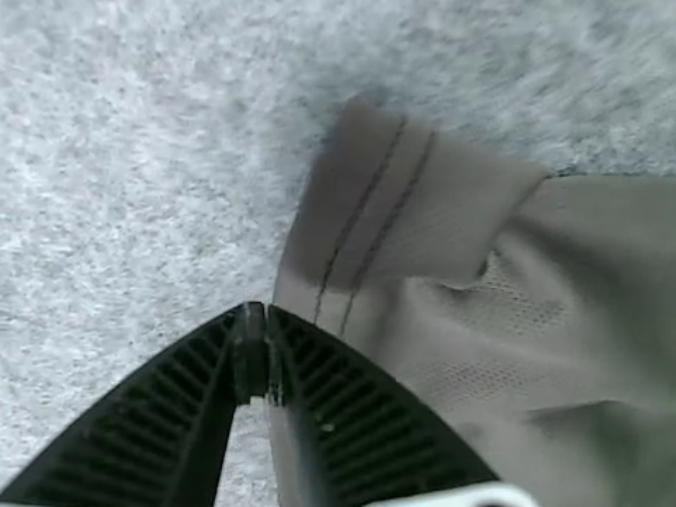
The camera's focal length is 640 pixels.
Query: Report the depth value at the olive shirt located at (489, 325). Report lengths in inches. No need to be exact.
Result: about 6 inches
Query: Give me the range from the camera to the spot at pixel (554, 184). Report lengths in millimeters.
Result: about 139 millimeters
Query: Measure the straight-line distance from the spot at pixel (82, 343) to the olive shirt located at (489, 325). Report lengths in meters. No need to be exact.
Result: about 0.10 meters
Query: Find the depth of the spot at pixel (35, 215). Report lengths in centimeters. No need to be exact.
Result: about 14 centimeters
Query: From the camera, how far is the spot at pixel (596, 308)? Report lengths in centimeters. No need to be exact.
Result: about 15 centimeters
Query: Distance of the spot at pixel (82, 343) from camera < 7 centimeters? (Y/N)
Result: N
